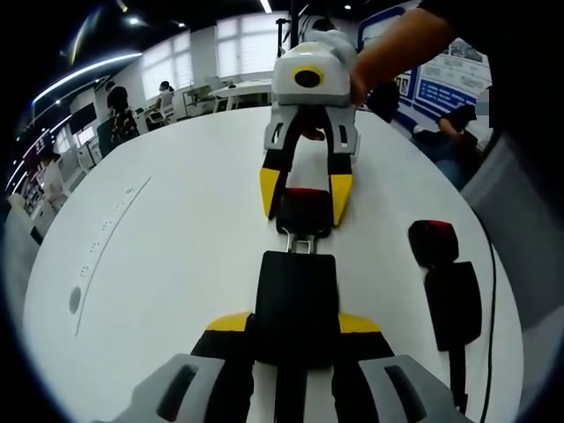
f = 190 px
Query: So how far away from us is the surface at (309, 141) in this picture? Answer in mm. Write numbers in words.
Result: three hundred twenty-three millimetres
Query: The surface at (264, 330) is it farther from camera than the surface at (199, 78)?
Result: no
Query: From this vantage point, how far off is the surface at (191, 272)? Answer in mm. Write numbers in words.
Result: one hundred forty-seven millimetres
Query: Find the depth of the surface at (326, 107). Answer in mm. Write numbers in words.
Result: one hundred sixty-nine millimetres
